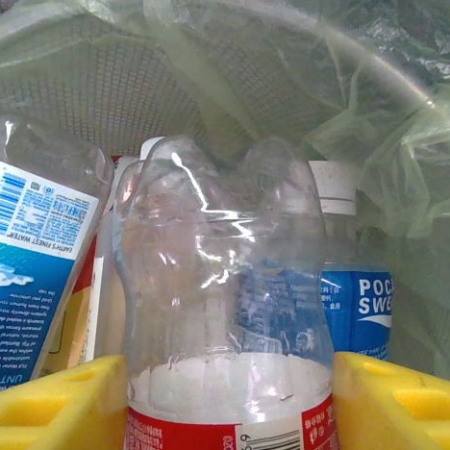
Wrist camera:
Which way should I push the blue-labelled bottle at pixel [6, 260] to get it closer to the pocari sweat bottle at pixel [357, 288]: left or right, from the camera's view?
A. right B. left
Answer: A.
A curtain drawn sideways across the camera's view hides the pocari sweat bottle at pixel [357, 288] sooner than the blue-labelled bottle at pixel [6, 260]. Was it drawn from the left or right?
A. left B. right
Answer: B.
